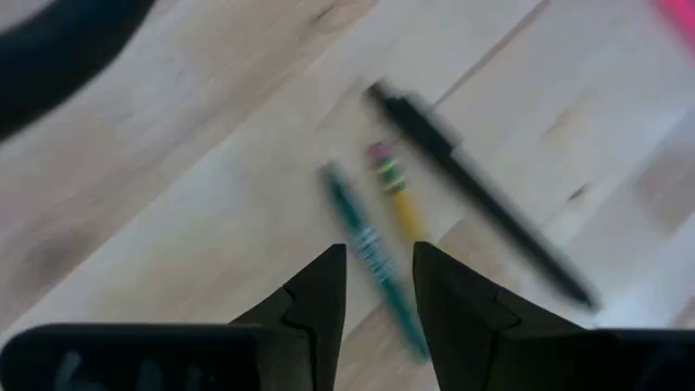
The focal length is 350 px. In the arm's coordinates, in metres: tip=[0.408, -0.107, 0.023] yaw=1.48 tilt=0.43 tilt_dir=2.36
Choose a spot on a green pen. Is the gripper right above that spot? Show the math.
Green pen: pixel (369, 255)
Where the gripper would land: (358, 247)
Gap right in the image: about 0.005 m
Gap up in the image: about -0.004 m
Image right, in the arm's axes = (cos(yaw), sin(yaw)) = (cos(1.48), sin(1.48)) = (0.091, 0.996)
Image up, in the arm's axes = (-sin(yaw), cos(yaw)) = (-0.996, 0.091)
Move = gap right * image right + gap up * image up = 0.005 * (0.091, 0.996) + (-0.004) * (-0.996, 0.091) = (0.004, 0.005) m
Goal = tip + move = (0.408, -0.107) + (0.004, 0.005) = (0.412, -0.102) m
Distance to move = sqrt(0.004^2 + 0.005^2) = 0.006 m
Lined up (within 0.02 m)? 0.006 < 0.02, so yes
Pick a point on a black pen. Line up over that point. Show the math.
Black pen: pixel (491, 200)
Where the gripper would land: (358, 247)
Gap right in the image: about 0.058 m
Gap up in the image: about 0.018 m
Image right, in the arm's axes = (cos(yaw), sin(yaw)) = (cos(1.48), sin(1.48)) = (0.091, 0.996)
Image up, in the arm's axes = (-sin(yaw), cos(yaw)) = (-0.996, 0.091)
Move = gap right * image right + gap up * image up = 0.058 * (0.091, 0.996) + 0.018 * (-0.996, 0.091) = (-0.013, 0.059) m
Goal = tip + move = (0.408, -0.107) + (-0.013, 0.059) = (0.395, -0.048) m
Distance to move = sqrt((-0.013)^2 + 0.059^2) = 0.060 m
Already lined up (within 0.02 m)? 0.060 >= 0.02, so no
